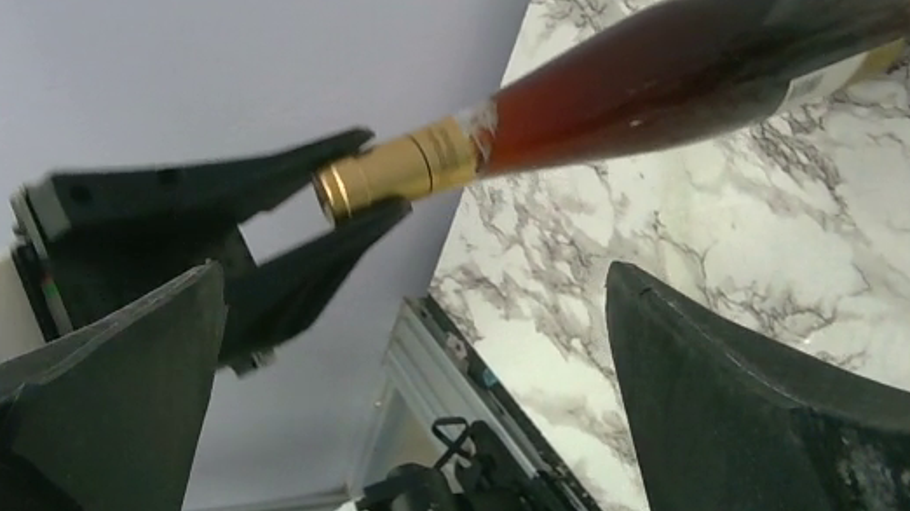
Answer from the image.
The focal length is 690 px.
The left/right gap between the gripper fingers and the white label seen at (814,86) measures eight inches to the right.
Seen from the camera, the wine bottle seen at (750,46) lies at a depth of twelve inches.
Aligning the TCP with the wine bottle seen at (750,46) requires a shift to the right.
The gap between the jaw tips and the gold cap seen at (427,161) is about five inches.
